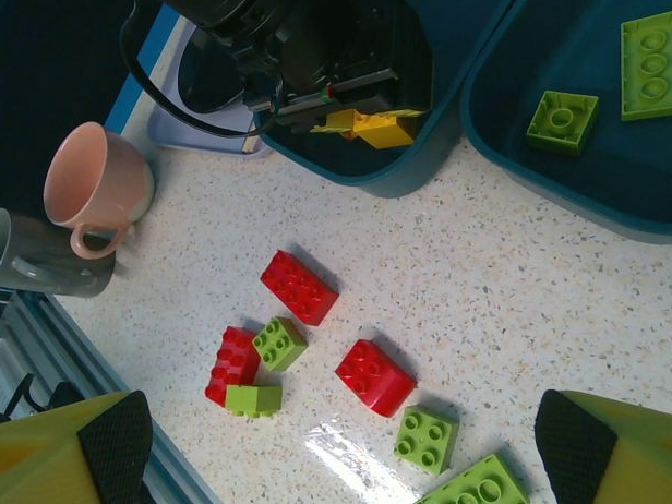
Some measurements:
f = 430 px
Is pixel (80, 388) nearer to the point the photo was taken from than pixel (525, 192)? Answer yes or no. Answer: No
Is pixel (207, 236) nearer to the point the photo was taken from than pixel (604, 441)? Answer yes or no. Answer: No
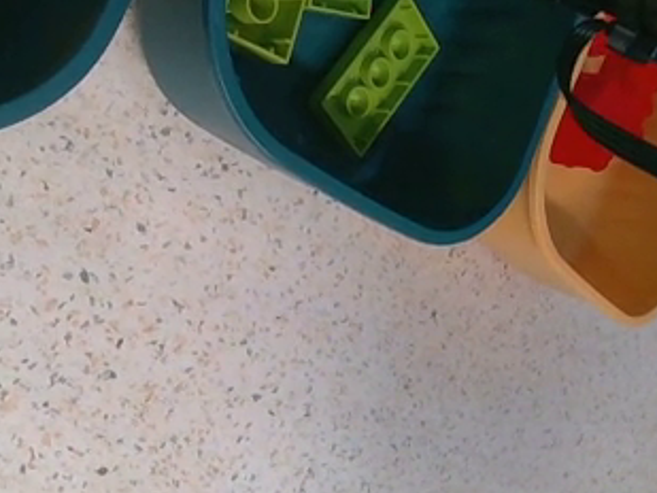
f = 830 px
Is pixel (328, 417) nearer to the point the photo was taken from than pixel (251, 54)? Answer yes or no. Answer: No
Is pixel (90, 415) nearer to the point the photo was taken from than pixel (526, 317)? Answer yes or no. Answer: Yes
